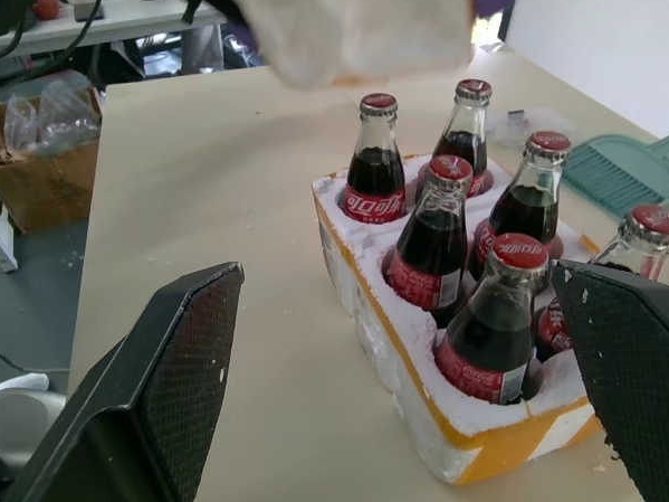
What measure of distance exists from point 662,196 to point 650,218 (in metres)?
0.390

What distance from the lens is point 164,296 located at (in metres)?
0.076

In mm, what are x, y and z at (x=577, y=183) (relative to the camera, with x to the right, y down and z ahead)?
(309, -85, 558)

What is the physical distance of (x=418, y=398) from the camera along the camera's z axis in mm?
272

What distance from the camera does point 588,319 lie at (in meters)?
0.087

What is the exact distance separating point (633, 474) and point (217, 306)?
7.8 centimetres

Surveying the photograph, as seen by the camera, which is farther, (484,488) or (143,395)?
(484,488)

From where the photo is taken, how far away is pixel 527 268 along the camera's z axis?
0.208 meters

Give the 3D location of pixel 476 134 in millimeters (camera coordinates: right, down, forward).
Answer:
(119, -97, 369)

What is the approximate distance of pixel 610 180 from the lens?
0.557 metres

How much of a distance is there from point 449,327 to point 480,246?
0.100 meters

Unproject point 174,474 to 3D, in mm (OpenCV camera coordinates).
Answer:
(-24, 33, 64)

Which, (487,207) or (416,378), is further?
(487,207)

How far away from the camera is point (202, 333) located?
0.077m

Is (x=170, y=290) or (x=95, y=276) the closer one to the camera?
(x=170, y=290)

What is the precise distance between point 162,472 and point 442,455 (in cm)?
23.9

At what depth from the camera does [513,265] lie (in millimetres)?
209

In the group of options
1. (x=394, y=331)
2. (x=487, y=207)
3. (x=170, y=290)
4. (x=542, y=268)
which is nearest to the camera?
(x=170, y=290)

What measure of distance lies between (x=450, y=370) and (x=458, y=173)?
11.6 cm

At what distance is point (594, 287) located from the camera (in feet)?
0.279

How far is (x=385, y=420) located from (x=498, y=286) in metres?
0.171

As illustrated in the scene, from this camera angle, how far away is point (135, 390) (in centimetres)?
5.7

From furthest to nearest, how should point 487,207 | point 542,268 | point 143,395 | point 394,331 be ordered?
point 487,207 → point 394,331 → point 542,268 → point 143,395
